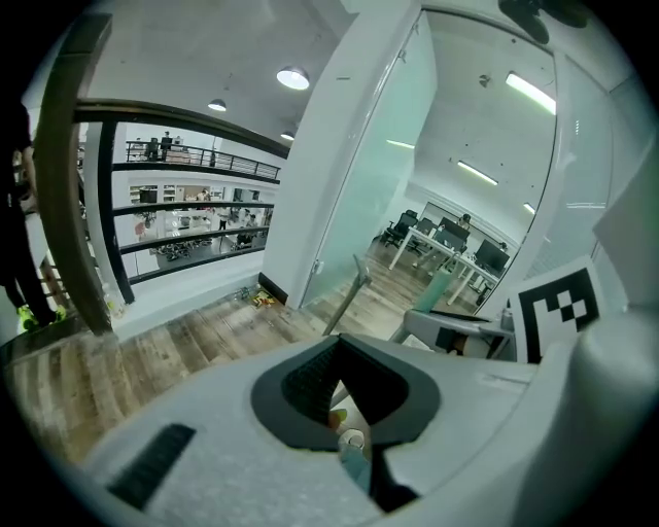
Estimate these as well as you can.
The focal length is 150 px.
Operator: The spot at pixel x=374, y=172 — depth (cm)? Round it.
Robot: roughly 91 cm
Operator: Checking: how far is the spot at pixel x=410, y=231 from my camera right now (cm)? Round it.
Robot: roughly 229 cm
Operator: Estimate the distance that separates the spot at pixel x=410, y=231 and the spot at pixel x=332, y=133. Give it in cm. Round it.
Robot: roughly 204 cm
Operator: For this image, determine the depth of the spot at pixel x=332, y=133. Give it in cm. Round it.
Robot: roughly 65 cm
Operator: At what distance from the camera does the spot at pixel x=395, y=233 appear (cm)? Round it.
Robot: roughly 408 cm
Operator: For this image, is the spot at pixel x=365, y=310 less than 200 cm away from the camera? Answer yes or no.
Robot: yes
